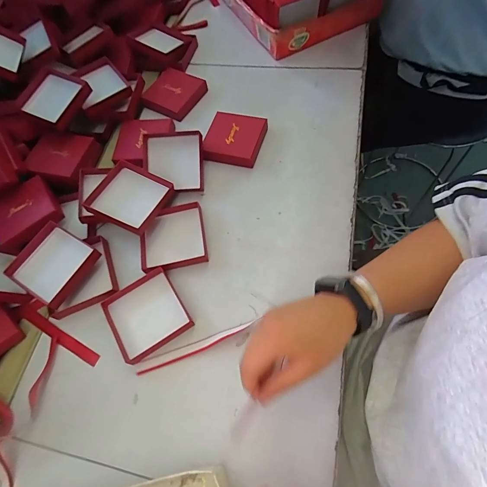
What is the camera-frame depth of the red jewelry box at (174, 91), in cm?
58.9
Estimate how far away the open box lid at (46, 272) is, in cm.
43.6
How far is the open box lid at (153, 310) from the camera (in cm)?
40.6
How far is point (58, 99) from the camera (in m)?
0.504
